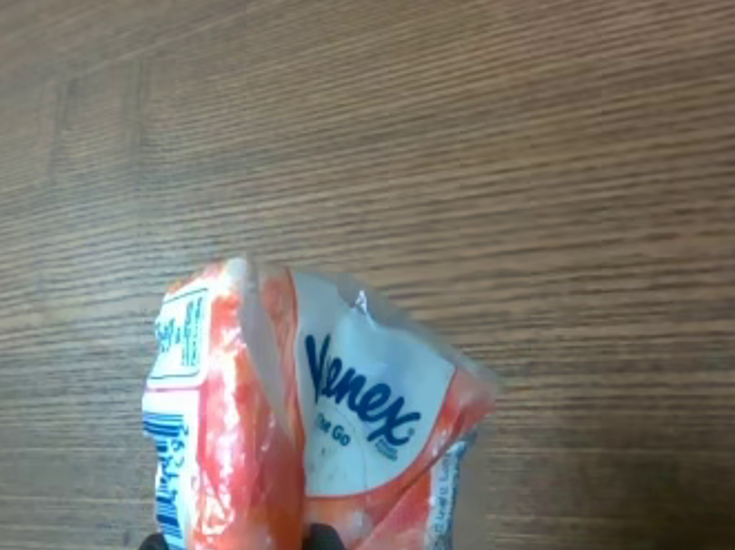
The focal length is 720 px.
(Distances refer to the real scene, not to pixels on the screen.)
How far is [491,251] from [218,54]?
0.374 ft

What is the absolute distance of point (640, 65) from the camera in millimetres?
186

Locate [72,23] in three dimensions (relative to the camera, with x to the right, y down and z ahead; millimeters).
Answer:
(-112, -96, 263)

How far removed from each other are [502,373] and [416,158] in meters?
0.062

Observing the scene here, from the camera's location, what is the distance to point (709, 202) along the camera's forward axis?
0.563ft

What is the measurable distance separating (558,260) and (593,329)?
0.018 metres

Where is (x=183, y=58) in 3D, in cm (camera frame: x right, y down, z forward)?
(-6.2, -7.3, 23.9)

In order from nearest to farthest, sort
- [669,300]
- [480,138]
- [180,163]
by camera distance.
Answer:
1. [669,300]
2. [480,138]
3. [180,163]

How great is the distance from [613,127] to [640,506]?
0.285 ft

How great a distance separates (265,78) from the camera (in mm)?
224

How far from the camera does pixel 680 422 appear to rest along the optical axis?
0.524 feet

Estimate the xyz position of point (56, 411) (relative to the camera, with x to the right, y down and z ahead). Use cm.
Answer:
(-9.7, 4.3, 21.2)

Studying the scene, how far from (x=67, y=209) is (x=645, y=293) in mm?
178

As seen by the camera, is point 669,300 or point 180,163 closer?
point 669,300

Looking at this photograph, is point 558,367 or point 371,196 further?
point 371,196

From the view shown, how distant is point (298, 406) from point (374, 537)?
24 mm

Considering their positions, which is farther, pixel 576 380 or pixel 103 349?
pixel 103 349

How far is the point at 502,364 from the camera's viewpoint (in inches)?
6.86

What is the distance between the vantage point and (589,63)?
0.191 meters

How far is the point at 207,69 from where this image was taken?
0.765 feet

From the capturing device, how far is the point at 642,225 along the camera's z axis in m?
0.174

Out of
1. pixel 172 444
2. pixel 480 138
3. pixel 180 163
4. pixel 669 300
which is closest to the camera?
pixel 172 444

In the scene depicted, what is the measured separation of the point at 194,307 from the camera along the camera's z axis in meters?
0.089
